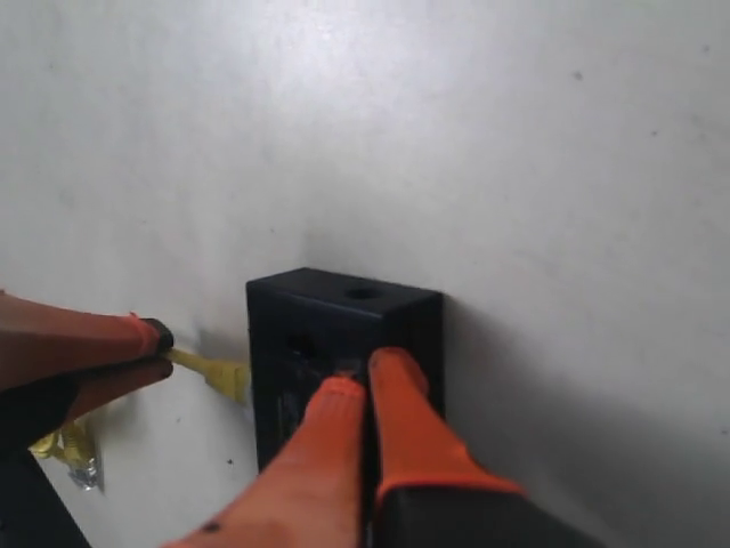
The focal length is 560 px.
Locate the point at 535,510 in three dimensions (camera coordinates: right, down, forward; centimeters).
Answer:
(2.0, 3.1, 6.7)

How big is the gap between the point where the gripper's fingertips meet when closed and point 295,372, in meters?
0.04

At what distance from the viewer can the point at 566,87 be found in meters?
0.12

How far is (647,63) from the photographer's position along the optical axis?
0.11 metres

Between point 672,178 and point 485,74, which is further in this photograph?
point 485,74

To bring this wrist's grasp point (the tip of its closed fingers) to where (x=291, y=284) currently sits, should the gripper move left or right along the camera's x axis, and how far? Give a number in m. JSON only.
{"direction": "left", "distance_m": 0.022}

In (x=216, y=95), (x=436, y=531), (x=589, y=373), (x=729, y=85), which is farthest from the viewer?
(x=216, y=95)

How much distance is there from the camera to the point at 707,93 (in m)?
0.10

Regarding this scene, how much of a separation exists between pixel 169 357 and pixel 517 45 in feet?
0.60

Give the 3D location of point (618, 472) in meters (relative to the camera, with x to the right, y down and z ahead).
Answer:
(0.056, 0.049, 0.126)

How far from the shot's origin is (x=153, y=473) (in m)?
0.30

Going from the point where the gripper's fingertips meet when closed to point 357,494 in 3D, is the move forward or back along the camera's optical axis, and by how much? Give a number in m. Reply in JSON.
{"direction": "back", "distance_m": 0.049}

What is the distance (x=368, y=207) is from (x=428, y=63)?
44mm

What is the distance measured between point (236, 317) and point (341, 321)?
9.9 cm

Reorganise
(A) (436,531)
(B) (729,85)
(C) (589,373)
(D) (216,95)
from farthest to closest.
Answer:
1. (D) (216,95)
2. (C) (589,373)
3. (B) (729,85)
4. (A) (436,531)

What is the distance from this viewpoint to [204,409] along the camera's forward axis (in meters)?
0.25

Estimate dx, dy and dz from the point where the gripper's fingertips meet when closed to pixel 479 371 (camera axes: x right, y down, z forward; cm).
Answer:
(2.9, -0.2, 2.8)

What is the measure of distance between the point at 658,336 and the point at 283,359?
9.3 cm

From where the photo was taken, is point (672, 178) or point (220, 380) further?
point (220, 380)

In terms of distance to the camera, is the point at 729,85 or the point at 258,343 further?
the point at 258,343

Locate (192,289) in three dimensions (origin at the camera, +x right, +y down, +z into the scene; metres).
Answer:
(-0.075, 0.017, 0.246)

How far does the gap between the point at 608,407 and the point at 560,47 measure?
0.08 meters

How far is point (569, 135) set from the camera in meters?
0.12

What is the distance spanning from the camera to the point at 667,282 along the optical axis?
114 mm

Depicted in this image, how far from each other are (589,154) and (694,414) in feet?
0.19

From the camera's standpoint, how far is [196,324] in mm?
247

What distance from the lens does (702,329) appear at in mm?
111
